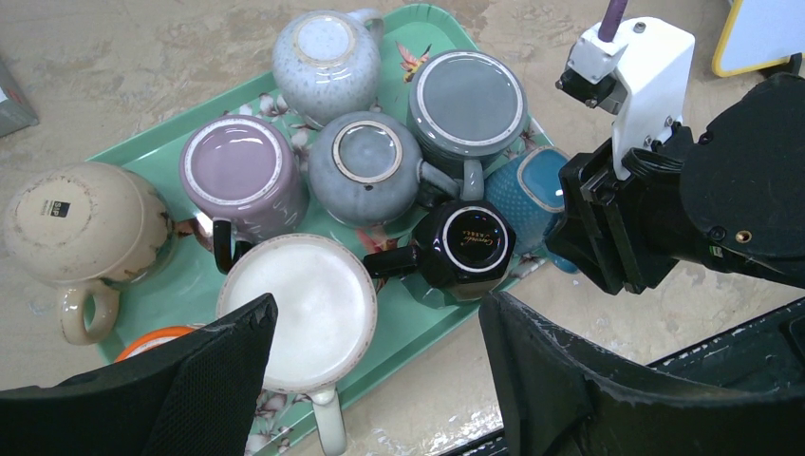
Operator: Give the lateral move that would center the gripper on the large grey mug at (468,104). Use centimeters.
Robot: 5.8 to the right
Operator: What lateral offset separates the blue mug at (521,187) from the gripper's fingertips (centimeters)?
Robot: 9.5 to the right
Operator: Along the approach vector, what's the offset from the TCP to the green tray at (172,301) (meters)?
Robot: 0.113
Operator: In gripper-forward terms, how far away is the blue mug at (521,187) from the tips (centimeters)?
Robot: 15.6
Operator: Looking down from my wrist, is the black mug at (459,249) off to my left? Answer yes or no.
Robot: no
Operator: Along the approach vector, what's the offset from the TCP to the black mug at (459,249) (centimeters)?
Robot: 10.0
